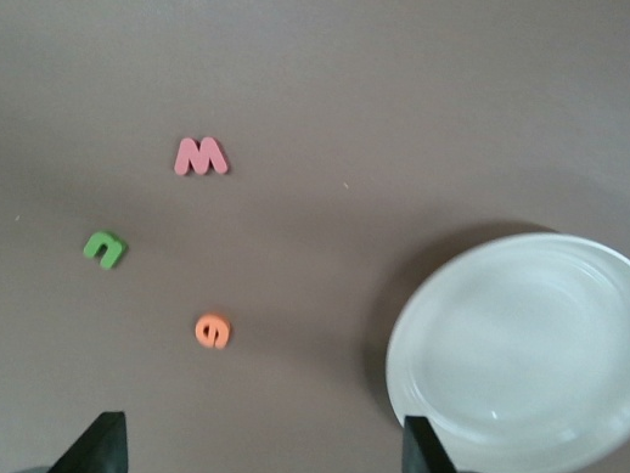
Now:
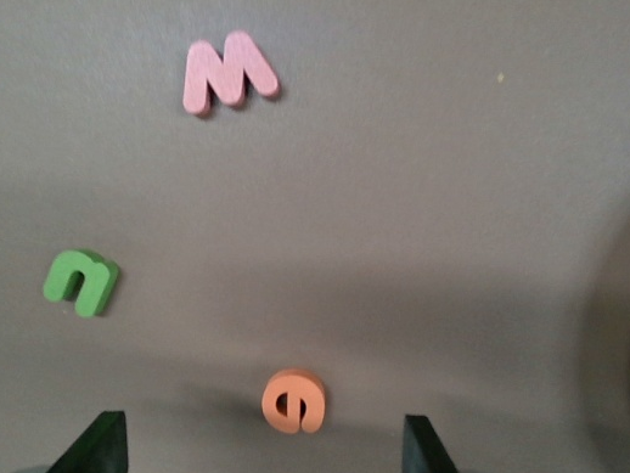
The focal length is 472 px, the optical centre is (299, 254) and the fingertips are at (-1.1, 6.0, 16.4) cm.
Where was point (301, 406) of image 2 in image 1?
[216, 333]
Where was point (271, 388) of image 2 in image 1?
[201, 321]
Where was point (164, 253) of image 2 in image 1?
[154, 242]
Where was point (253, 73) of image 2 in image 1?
[214, 160]
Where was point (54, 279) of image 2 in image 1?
[90, 246]
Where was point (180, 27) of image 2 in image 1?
[178, 124]
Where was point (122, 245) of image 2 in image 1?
[130, 233]
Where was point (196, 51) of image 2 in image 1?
[185, 142]
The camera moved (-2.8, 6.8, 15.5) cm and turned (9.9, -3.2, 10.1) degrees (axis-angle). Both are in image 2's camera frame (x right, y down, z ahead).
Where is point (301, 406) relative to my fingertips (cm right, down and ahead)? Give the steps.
In image 1: (216, 333)
Lens distortion: small
Corrected for the turn = (216, 333) rotated by (-9.9, 3.2, -10.1) degrees = (263, 431)
Shift in x = 263 - 301 = -38 px
Pixels from centre = 263 - 299 = -36 px
Depth = (focal length * move right - pixels from centre * move ahead) / shift = (472 * (-2.8) - (-36) * 15.5) / (-38) = (-1321.6 - (-558)) / (-38) = -763.6 / (-38) = 20.1 cm
Right of the camera = (x - centre x) * depth / focal length = (301 - 299) * 20.1 / 472 = 0.1 cm
Down from the camera = (y - centre y) * depth / focal length = (406 - 254) * 20.1 / 472 = 6.5 cm
From the fingertips = (right, down, depth) - fingertips = (0.1, 6.5, 20.1) - (-1.1, 6.0, 16.4) = (1.2, 0.5, 3.7) cm
Between the fingers? no
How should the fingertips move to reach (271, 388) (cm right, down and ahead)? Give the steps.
In image 1: (201, 321)
Lens distortion: small
Corrected for the turn = (201, 321) rotated by (-9.9, 3.2, -10.1) degrees = (245, 420)
Shift in y = 420 - 388 = 32 px
Pixels from centre = 420 - 254 = 166 px
Depth = (focal length * move down - pixels from centre * move ahead) / shift = (472 * 6.8 - 166 * 15.5) / 32 = (3209.6 - 2573) / 32 = 636.6 / 32 = 19.9 cm
Right of the camera = (x - centre x) * depth / focal length = (271 - 299) * 19.9 / 472 = -1.2 cm
Down from the camera = (y - centre y) * depth / focal length = (388 - 254) * 19.9 / 472 = 5.6 cm
From the fingertips = (right, down, depth) - fingertips = (-1.2, 5.6, 19.9) - (-1.1, 6.0, 16.4) = (-0.1, -0.4, 3.5) cm
Between the fingers? no
